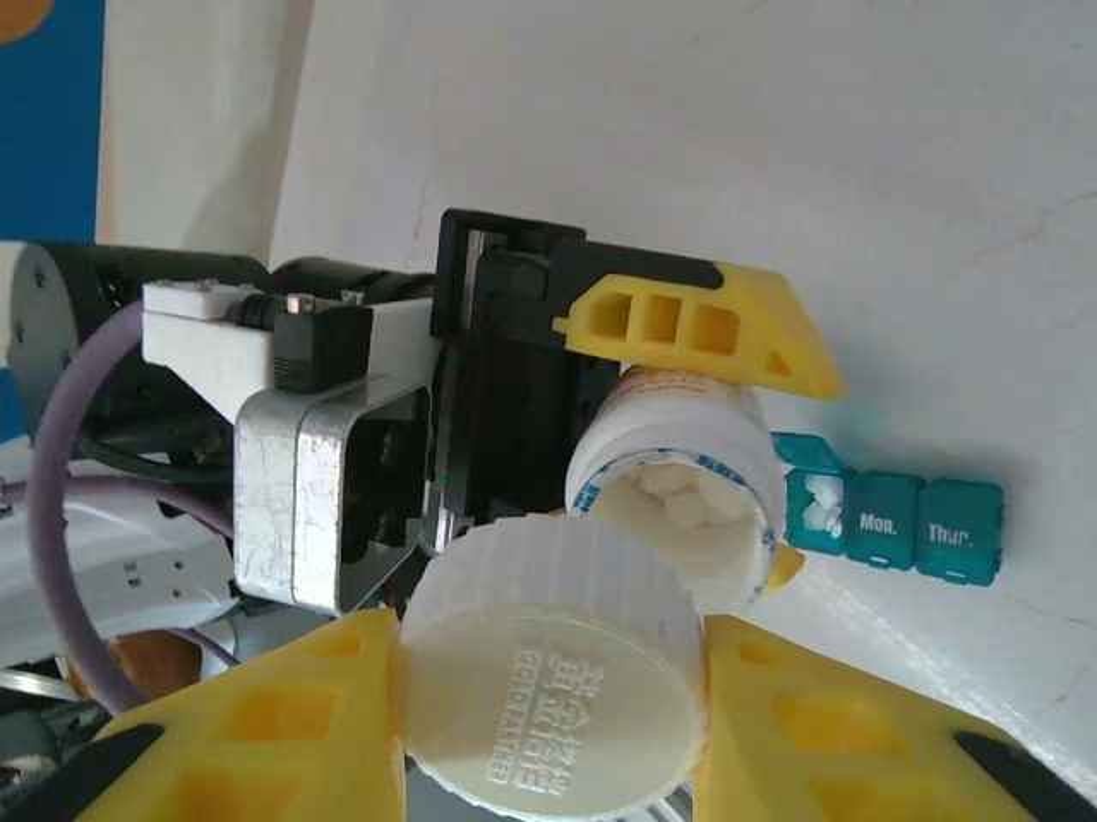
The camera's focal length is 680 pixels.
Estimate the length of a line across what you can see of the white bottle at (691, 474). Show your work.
Actual size ~ 4.4 cm
Opposite edges: (601, 406), (776, 539)
Size in the image = sqrt((776 - 601)**2 + (539 - 406)**2) = 220 px
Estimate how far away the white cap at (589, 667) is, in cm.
8.0
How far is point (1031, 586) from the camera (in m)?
0.276
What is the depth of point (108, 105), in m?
0.553
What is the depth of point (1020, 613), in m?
0.279
